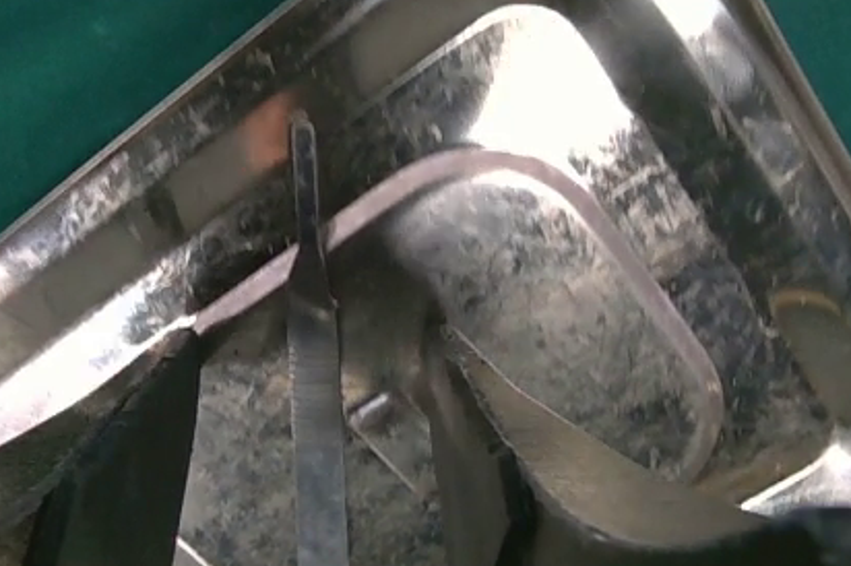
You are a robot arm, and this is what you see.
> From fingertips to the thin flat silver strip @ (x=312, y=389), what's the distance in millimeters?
12
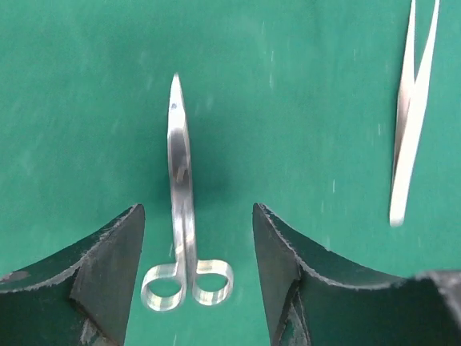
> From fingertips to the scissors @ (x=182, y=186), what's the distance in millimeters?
26
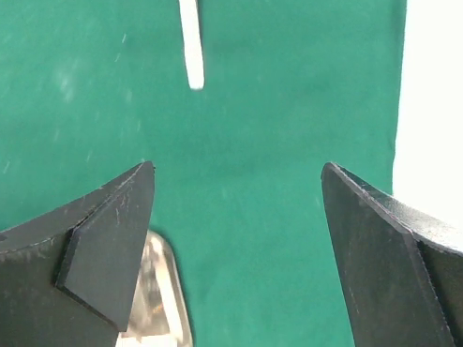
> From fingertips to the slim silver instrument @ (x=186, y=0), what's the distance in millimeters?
127
